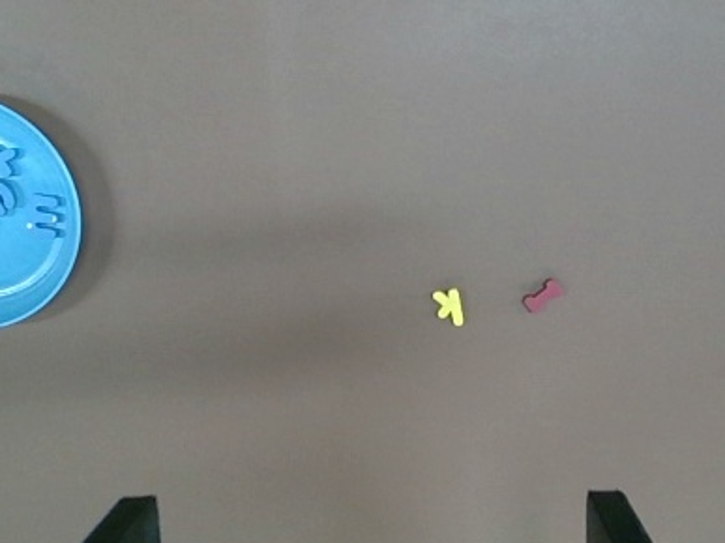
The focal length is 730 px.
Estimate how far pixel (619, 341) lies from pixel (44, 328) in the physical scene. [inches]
Approx. 20.1 in.
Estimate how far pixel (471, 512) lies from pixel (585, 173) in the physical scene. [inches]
Approx. 13.1 in.
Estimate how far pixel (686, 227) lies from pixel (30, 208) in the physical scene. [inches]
Approx. 22.0 in.
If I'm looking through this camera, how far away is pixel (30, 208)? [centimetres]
Approx. 62.8 cm.
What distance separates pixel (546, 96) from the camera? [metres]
Approx. 0.586 m.
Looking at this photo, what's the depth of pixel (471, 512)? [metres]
Approx. 0.683 m.
